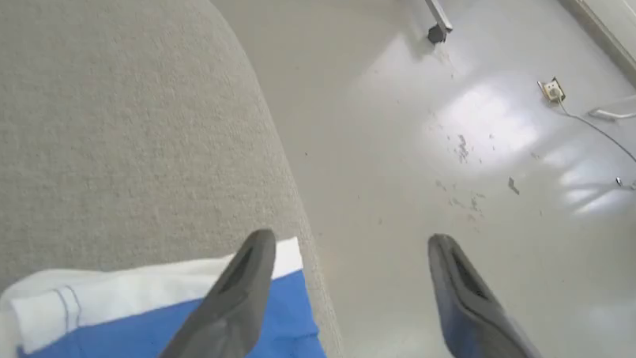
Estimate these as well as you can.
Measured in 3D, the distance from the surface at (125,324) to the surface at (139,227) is 1.9 in.
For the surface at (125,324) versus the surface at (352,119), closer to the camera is the surface at (125,324).
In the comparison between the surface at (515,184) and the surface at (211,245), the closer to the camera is the surface at (211,245).
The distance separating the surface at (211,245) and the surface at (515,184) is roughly 41.9 in.
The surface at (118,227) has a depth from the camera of 7.8 in.
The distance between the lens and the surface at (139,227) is 8.0 in.
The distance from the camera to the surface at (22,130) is 7.8 in.
